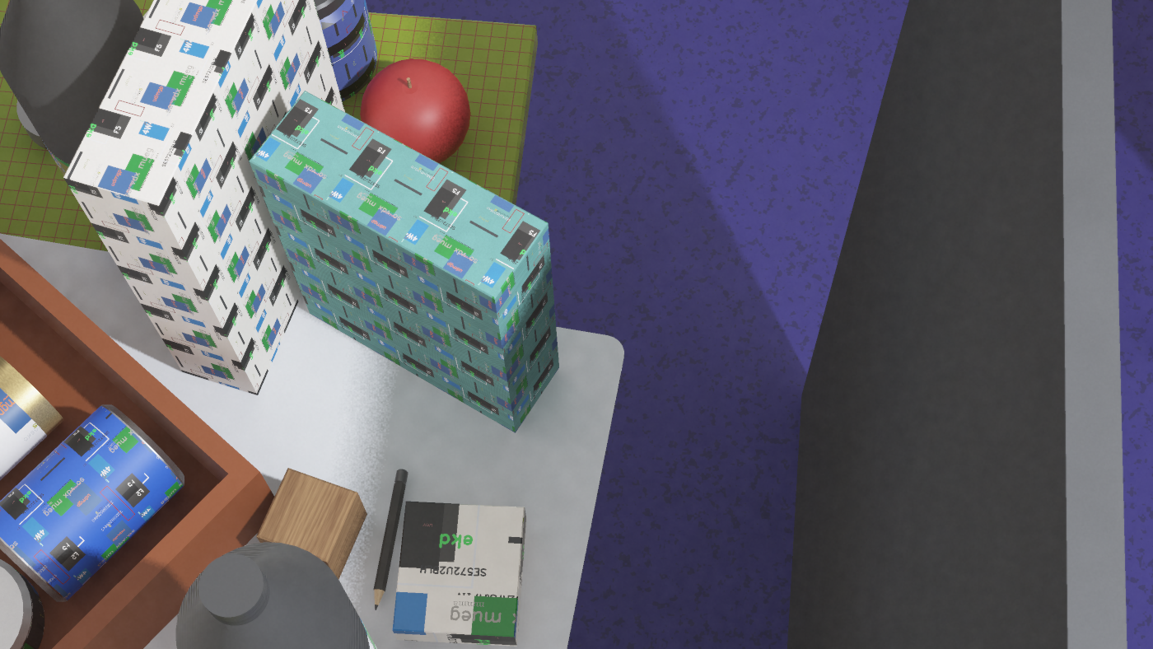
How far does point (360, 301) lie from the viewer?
109.5 cm

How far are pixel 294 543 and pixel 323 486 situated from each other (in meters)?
0.04

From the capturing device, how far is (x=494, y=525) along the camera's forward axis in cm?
109.4

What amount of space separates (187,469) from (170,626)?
0.10 metres

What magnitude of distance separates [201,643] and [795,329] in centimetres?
121.9

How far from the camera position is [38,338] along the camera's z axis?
118.0 centimetres

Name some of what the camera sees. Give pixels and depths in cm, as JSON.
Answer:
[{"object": "box", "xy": [413, 259], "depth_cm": 97.1}]

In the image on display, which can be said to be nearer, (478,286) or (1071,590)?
(1071,590)

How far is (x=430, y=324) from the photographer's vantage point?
1055 millimetres

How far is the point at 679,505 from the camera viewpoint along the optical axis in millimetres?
1876

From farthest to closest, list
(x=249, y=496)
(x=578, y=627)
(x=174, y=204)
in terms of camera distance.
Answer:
(x=578, y=627) > (x=249, y=496) > (x=174, y=204)

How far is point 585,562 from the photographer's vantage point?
1852mm

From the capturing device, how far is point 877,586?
1.11 m

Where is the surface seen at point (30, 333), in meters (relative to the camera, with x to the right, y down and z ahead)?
(-0.377, 0.006, 1.182)

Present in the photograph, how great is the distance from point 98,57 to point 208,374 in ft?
0.85

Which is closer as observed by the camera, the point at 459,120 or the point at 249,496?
the point at 249,496

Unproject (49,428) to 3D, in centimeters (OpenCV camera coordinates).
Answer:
(-34.6, 6.8, 112.2)

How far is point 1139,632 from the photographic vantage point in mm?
1809
